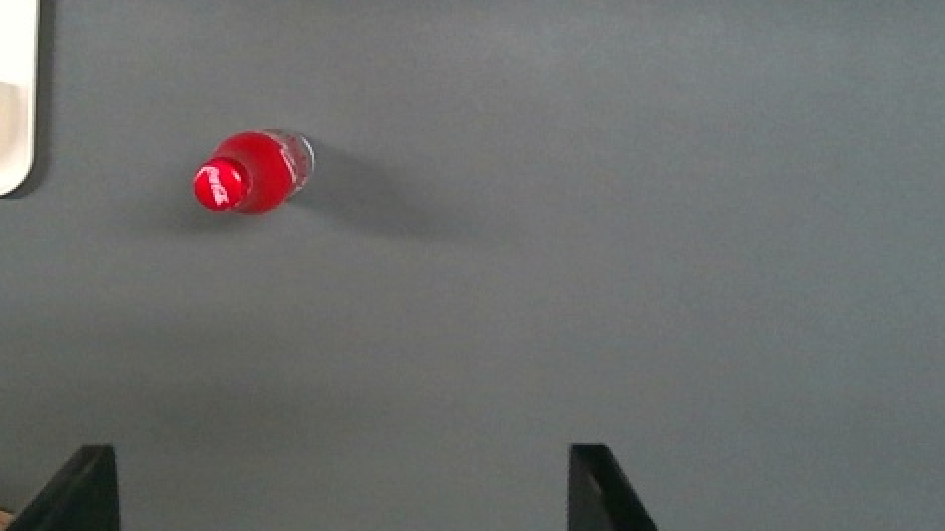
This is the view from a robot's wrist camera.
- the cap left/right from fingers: 76 millimetres to the left.
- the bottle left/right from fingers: 63 millimetres to the left.
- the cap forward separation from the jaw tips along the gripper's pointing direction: 252 millimetres.
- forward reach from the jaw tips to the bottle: 287 millimetres.
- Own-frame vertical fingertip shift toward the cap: Up.
